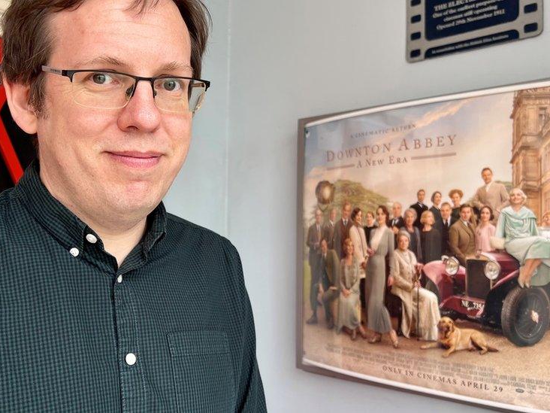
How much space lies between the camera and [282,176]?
1.76 meters

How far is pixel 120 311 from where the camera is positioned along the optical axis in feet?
2.61

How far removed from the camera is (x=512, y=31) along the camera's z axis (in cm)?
130

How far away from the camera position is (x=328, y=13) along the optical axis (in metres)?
1.65

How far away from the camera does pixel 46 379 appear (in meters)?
0.72

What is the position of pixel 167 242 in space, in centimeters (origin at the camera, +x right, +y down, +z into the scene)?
(-18, 6, 95)

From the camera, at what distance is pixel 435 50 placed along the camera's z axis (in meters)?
1.42

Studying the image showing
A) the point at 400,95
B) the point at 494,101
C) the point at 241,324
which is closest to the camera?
the point at 241,324

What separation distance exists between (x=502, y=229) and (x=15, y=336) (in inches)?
38.9

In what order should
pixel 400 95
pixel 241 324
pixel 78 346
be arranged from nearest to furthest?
pixel 78 346 → pixel 241 324 → pixel 400 95

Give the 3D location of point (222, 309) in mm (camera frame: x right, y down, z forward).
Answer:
(-93, 181, 978)

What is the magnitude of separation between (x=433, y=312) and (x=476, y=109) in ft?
1.56

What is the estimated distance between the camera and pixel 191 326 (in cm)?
89

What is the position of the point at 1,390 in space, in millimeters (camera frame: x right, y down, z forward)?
(-347, 233, 690)

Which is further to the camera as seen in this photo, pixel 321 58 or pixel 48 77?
pixel 321 58

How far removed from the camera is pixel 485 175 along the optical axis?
1.27 m

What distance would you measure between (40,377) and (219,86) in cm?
139

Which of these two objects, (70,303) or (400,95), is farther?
(400,95)

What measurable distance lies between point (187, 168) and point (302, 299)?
60 centimetres

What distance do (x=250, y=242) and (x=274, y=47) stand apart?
2.10 ft

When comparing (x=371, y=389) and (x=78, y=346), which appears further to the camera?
(x=371, y=389)

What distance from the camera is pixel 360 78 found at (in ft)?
5.15

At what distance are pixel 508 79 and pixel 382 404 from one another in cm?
86
